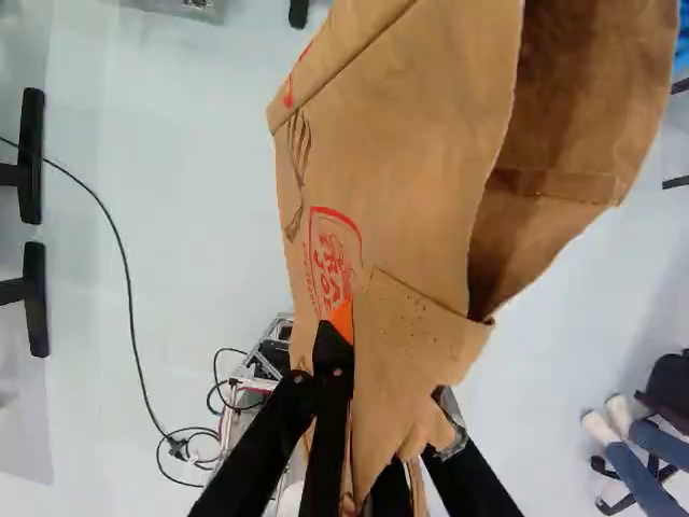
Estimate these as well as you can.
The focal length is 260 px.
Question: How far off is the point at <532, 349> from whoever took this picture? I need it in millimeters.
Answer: 1330 mm

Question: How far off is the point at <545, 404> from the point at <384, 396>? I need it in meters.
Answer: 1.785 m

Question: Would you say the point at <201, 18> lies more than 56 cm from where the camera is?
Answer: Yes

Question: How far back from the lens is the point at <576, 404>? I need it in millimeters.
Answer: 1397 mm

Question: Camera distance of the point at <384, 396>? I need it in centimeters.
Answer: 11.4 cm

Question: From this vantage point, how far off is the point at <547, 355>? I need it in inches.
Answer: 52.7 in

